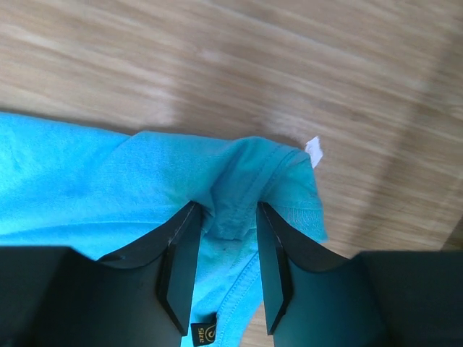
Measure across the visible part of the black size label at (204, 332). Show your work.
Physical span ≈ 1.4 cm
Edges: (191, 335), (215, 331)
Apparent span = √((215 − 191)² + (335 − 331)²) = 24 px
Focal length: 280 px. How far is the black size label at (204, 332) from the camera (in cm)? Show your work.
Distance = focal length × physical span / apparent span = 280 × 1.4 / 24 = 16.3 cm
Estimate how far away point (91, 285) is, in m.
0.042
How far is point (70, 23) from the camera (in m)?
0.123
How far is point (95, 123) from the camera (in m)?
0.138
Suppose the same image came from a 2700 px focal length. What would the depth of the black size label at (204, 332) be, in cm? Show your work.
Distance = focal length × physical span / apparent span = 2700 × 1.4 / 24 = 157.5 cm
